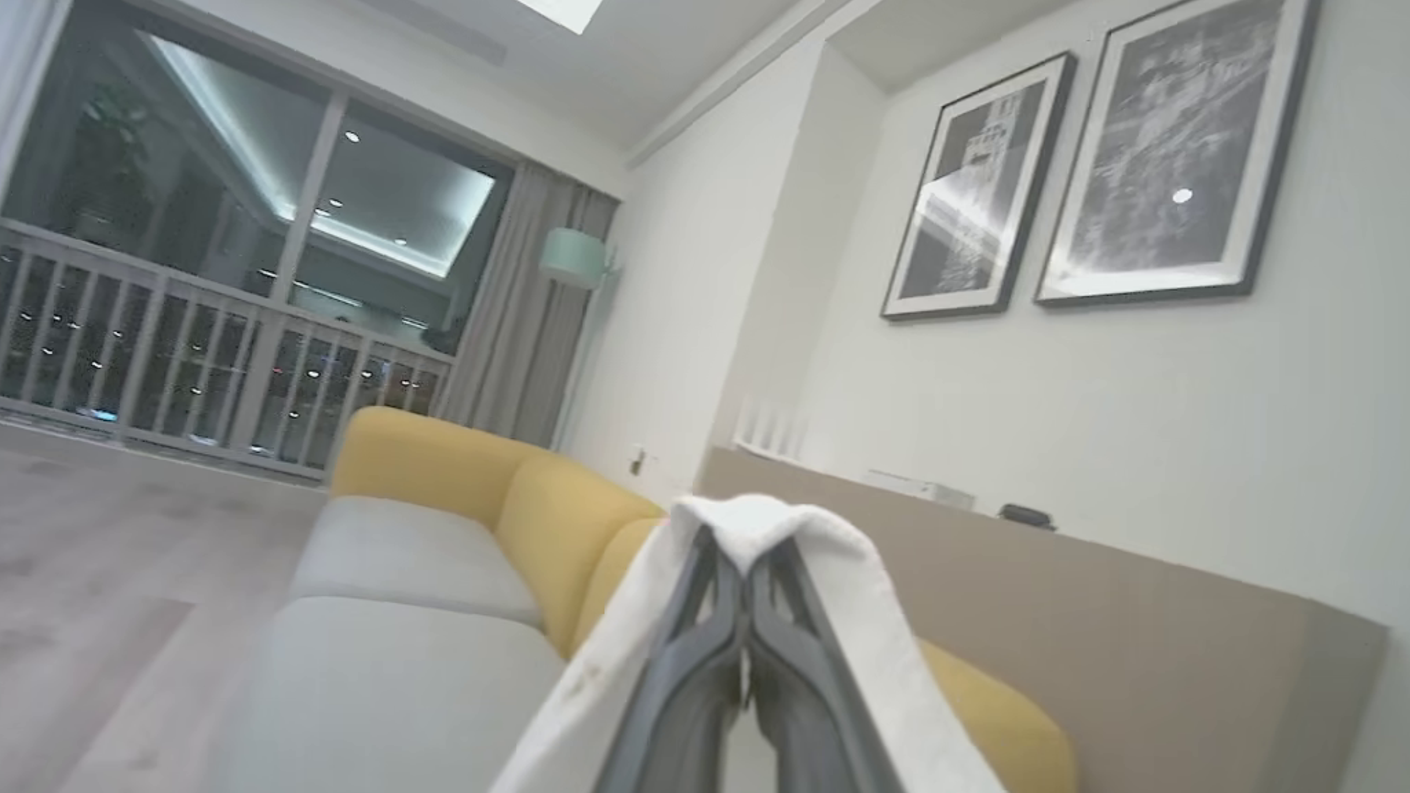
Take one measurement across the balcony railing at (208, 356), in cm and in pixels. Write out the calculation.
Real span: about 77.9 cm
Edges: (182, 448), (228, 287)
Span in pixels = sqrt((228 - 182)^2 + (448 - 287)^2) = 167 px
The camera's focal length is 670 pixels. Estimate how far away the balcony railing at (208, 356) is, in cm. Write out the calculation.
Depth = focal length * real span / span in pixels = 670 * 77.9 / 167 = 312.5 cm
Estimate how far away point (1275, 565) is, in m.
0.897
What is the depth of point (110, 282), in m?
2.869
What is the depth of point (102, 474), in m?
2.734
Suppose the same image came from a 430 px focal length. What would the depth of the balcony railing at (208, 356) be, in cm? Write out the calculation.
Depth = focal length * real span / span in pixels = 430 * 77.9 / 167 = 200.6 cm
